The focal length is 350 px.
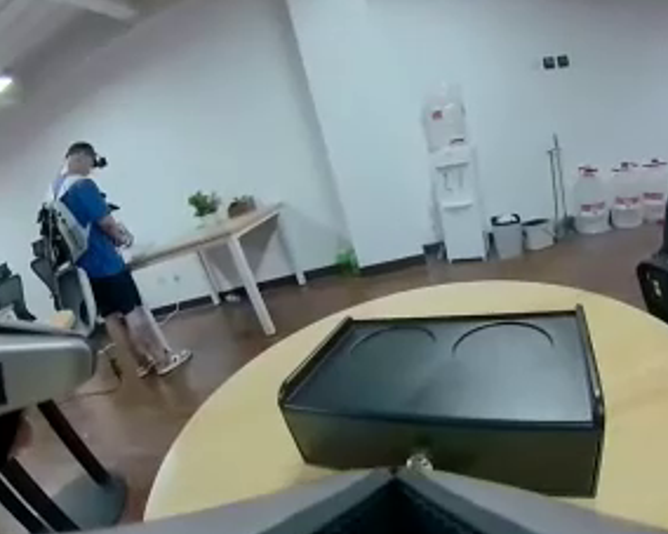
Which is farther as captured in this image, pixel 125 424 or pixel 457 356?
pixel 125 424

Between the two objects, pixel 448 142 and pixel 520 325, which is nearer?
pixel 520 325

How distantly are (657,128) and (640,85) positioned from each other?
14.52 inches

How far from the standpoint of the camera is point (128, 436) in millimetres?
1674

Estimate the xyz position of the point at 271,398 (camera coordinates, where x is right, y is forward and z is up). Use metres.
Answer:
(-0.077, 0.409, -0.155)

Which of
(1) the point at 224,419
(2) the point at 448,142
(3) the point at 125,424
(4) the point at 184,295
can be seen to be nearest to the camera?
(1) the point at 224,419

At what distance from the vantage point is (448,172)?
2.375 meters

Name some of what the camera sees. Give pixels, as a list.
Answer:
- small knob (415, 464)

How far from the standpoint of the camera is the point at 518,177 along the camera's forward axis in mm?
2483

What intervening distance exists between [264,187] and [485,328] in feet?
9.374

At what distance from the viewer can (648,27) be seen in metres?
1.845

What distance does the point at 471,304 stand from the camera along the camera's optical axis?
0.466 meters

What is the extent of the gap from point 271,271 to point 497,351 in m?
3.002

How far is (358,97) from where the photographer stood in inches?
95.74

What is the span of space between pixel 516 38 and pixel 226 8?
221.4 centimetres

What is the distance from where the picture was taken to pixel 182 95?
281.8 cm

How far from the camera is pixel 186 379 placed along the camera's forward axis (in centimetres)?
207.8

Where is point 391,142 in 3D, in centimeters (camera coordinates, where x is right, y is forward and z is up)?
(39.9, 249.6, 90.7)
